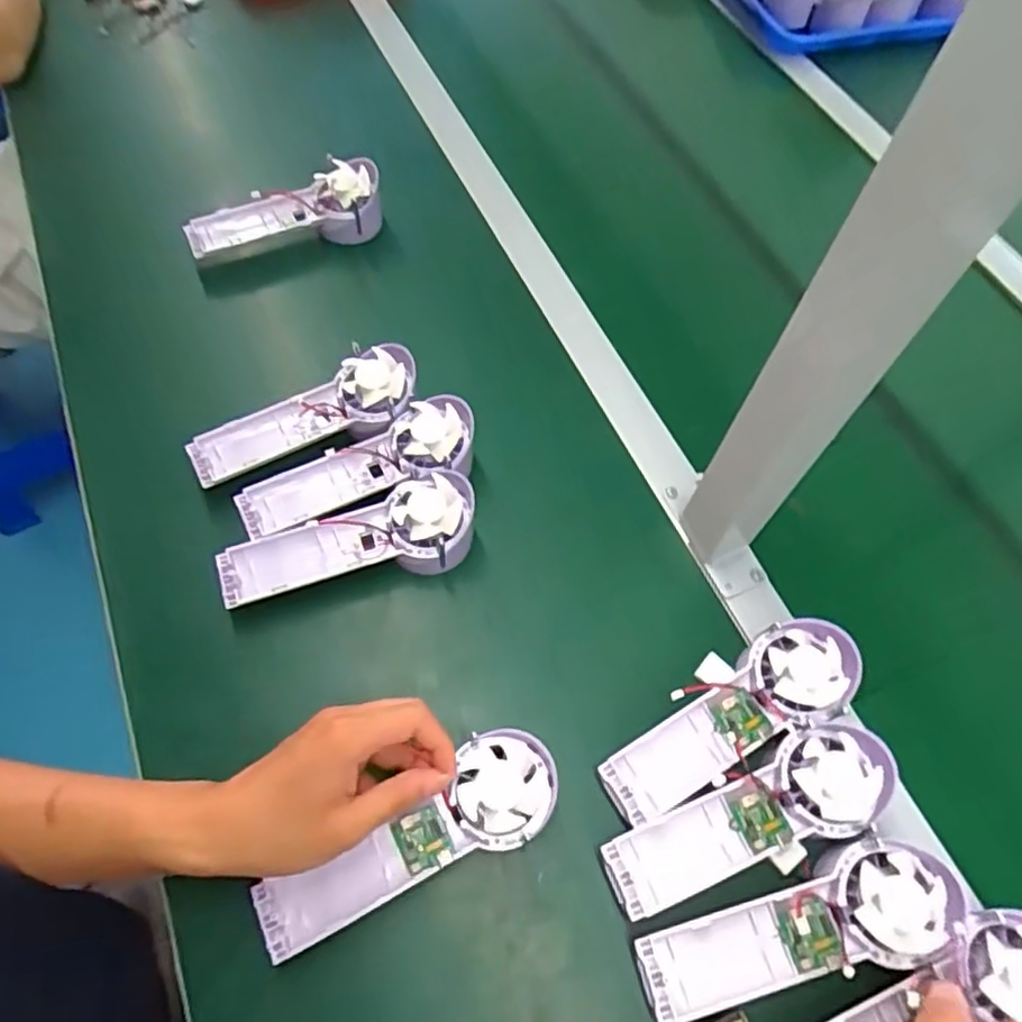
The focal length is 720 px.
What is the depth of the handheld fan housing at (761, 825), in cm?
42.1
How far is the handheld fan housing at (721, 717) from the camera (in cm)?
44.9
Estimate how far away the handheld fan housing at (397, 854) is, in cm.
40.6
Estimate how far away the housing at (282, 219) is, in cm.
65.0
